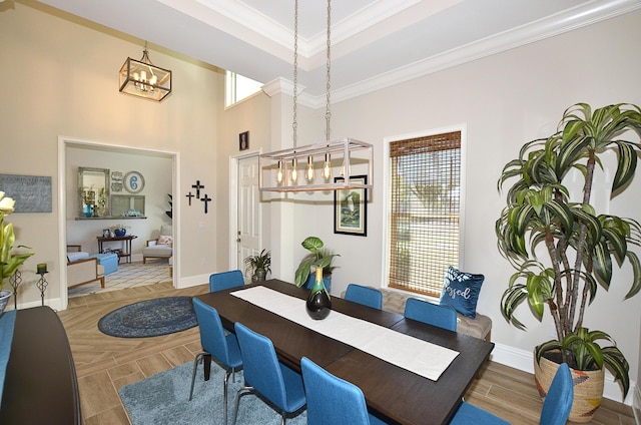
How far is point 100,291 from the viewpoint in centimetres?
489

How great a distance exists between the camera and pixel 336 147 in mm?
2010

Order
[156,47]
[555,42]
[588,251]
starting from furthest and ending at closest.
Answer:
[156,47]
[555,42]
[588,251]

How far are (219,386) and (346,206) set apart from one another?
242 cm

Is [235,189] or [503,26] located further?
[235,189]

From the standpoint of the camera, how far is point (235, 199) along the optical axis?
5.09 meters

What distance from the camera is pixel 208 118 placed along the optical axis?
17.6 ft

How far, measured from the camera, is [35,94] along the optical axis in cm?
377

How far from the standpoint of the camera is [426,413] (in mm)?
1098

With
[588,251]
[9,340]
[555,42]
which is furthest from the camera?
[555,42]

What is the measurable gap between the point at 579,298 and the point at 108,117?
5.99 meters

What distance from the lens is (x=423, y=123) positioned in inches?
125

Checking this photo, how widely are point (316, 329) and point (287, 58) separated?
285cm

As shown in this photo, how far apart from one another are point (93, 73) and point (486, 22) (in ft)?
16.3

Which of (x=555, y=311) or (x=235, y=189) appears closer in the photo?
(x=555, y=311)

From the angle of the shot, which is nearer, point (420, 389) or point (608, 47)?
point (420, 389)

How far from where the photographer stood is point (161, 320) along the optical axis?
12.1 ft

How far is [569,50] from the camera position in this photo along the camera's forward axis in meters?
2.36

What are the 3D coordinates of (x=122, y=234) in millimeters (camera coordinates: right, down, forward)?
(-4893, 533, 7180)

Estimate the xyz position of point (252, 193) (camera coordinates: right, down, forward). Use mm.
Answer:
(-1111, -304, 4770)

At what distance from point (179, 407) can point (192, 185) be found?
385 centimetres

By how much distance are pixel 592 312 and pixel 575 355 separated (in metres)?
0.52

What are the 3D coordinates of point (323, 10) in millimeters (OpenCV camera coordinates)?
(24, -1948, 2801)
